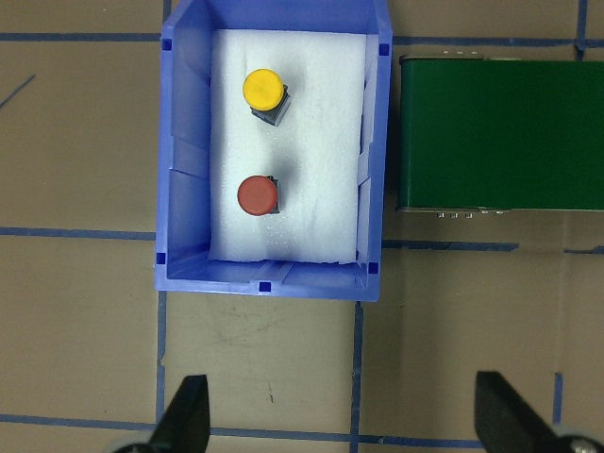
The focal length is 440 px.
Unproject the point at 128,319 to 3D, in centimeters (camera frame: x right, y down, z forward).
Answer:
(-21.7, 11.3, 54.1)

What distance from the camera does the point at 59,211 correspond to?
0.54 m

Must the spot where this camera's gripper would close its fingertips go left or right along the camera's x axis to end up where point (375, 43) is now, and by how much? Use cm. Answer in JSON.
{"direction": "right", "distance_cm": 5.3}

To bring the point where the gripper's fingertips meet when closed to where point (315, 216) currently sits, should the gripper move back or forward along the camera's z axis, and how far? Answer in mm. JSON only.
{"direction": "forward", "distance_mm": 334}

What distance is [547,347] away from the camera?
520mm

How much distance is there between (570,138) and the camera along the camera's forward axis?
17.32 inches

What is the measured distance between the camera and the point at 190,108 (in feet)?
1.43

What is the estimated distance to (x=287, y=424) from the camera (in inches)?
21.15

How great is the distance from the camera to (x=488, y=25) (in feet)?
1.67

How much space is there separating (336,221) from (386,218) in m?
0.07

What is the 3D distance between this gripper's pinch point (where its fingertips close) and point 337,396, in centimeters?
40.2

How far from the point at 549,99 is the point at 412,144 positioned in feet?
0.47

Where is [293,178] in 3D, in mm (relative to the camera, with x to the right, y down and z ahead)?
(-13, -56, 494)

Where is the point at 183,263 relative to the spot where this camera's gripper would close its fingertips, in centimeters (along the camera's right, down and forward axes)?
(-13.2, -2.2, 27.2)

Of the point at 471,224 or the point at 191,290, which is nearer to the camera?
the point at 191,290

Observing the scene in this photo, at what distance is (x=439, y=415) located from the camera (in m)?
0.53

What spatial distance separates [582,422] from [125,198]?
24.23 inches

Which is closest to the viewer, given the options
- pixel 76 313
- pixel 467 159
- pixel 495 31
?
pixel 467 159

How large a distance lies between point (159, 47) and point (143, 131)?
103 millimetres

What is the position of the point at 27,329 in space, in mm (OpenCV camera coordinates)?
(-347, 127, 547)

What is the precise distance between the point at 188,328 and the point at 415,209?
307 mm

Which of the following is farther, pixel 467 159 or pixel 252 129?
pixel 252 129

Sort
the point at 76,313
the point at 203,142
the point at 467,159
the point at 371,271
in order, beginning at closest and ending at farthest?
the point at 371,271 → the point at 467,159 → the point at 203,142 → the point at 76,313

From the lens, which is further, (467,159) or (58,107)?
(58,107)

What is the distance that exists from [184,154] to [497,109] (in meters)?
0.32

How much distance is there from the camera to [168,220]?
0.40 metres

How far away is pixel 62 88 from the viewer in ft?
1.75
